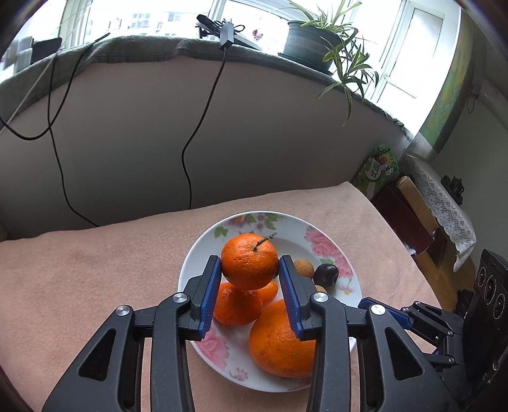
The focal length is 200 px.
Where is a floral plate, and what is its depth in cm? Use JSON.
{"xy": [224, 348], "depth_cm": 12.0}
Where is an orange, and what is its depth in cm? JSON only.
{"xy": [249, 258], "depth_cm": 10.8}
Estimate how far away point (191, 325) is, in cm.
6.5
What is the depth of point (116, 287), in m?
0.140
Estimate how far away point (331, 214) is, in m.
0.299
